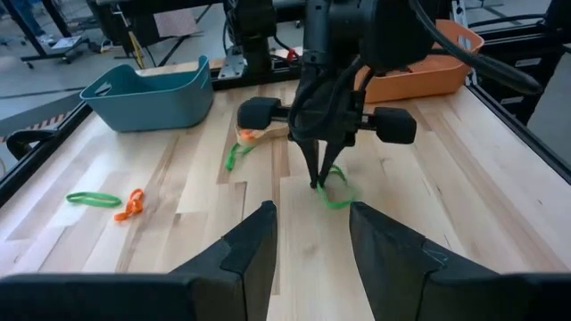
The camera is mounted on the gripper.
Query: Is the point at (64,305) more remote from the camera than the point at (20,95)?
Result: No.
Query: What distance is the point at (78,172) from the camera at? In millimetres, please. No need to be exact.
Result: 447
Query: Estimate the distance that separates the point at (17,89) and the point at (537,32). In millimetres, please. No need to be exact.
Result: 4369
